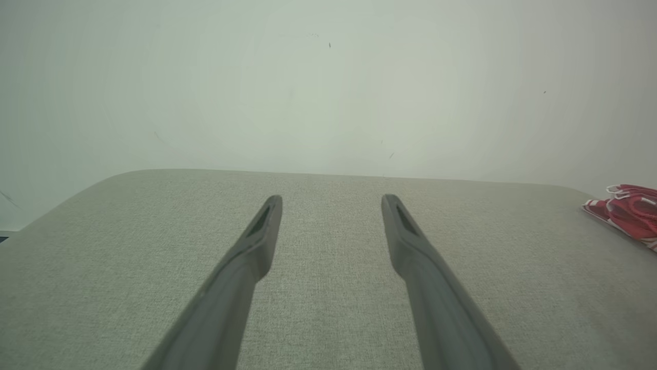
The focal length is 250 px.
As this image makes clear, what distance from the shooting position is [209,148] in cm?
63.6

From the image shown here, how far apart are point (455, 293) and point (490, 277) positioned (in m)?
0.270

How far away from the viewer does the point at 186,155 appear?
0.639 meters

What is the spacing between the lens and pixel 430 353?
6.3 centimetres

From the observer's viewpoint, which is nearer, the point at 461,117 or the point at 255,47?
the point at 255,47

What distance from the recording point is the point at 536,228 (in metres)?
0.372

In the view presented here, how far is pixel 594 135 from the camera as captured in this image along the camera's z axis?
2.254 ft

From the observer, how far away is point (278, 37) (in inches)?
21.16

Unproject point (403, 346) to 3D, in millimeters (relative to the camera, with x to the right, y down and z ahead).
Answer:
(64, 130, 210)

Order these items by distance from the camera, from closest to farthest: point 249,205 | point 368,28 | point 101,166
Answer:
point 249,205
point 368,28
point 101,166

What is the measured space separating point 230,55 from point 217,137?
196mm

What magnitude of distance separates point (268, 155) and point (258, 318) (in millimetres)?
494

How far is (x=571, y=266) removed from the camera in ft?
0.997

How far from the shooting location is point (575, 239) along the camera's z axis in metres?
0.358

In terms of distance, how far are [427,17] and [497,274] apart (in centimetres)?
55.0

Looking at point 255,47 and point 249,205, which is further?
point 255,47

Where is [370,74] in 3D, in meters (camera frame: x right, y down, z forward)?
(0.099, -0.286, 0.583)

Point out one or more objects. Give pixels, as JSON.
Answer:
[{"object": "garment", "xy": [629, 213]}]
